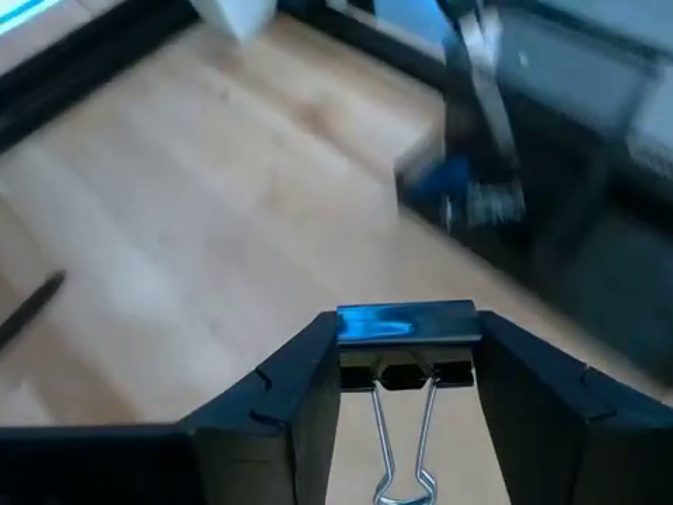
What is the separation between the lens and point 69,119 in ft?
1.430

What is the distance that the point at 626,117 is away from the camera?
0.222 metres

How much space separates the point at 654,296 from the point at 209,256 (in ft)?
0.959

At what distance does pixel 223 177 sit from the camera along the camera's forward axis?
0.369m

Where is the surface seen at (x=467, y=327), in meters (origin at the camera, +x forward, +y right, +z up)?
(0.095, 0.028, -0.016)

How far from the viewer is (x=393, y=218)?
323mm

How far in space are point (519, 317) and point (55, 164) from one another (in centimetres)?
39.9

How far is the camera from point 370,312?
0.328ft

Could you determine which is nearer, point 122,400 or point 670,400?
point 670,400

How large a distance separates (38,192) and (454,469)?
0.388m

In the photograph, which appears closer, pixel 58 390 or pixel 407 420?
pixel 407 420

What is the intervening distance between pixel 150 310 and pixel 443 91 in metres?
0.283

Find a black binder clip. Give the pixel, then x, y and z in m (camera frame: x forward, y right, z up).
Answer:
[405,352], at (0.093, 0.014, -0.021)

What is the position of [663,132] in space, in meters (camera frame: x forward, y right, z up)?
(0.314, 0.240, 0.088)

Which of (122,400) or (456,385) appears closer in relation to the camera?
(456,385)

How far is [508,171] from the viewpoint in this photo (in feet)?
0.952

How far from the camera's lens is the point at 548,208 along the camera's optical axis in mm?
282

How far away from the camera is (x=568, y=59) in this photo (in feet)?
0.785
